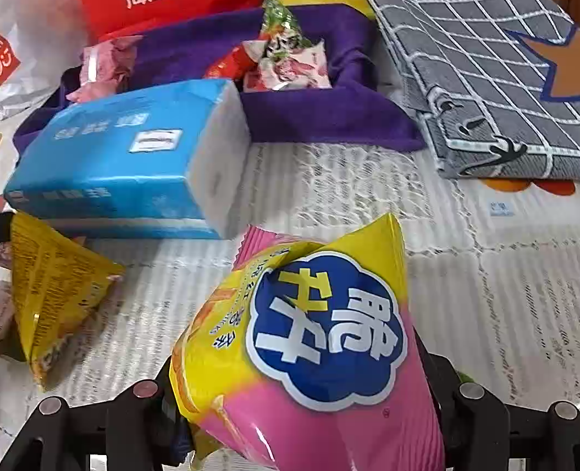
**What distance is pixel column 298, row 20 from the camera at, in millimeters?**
Approximately 321 mm

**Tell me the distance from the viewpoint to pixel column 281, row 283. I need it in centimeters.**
Approximately 8.5 cm

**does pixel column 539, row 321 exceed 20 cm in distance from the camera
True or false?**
False

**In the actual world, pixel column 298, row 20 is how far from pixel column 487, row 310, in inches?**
Approximately 13.4 in

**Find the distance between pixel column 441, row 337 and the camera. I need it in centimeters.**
Approximately 13.9 cm

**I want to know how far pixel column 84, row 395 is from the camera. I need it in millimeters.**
Approximately 138 mm

